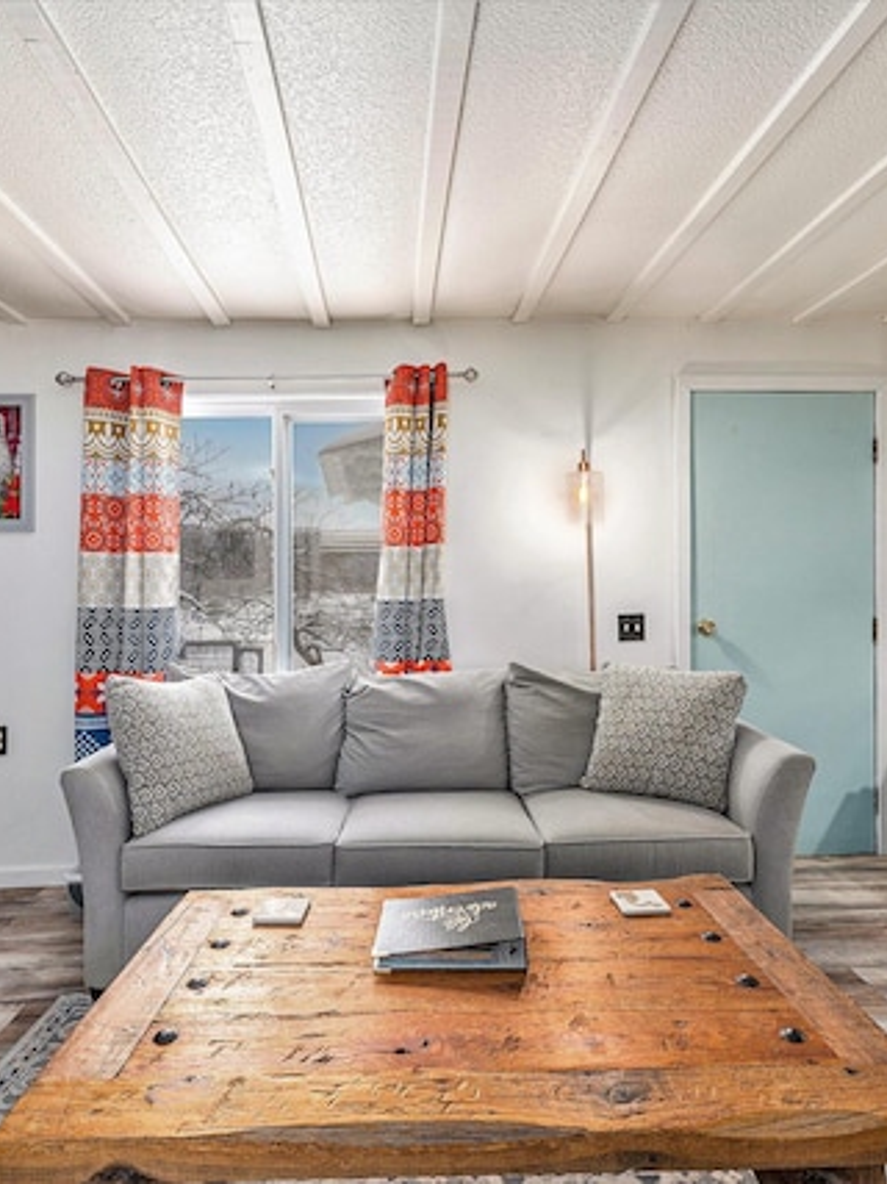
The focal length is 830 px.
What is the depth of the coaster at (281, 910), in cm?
182.9
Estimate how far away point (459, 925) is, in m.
1.635
